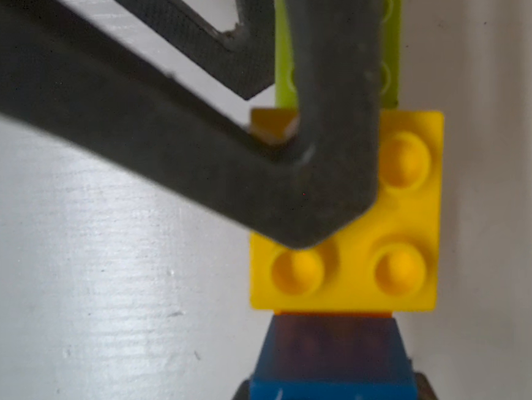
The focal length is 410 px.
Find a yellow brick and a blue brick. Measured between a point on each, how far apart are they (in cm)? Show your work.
Yellow brick: at (369, 271), depth ≈ 7.1 cm
Blue brick: at (332, 386), depth ≈ 7.4 cm
Difference in the image plane ≈ 2.1 cm
Depth difference = 7.4 - 7.1 = 0.3 cm
Distance = sqrt(difference in the image plane^2 + depth difference^2) = sqrt(2.1^2 + 0.3^2) = 2.1 cm
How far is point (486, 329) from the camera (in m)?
0.177
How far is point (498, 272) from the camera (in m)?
0.175
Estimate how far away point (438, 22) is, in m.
0.164
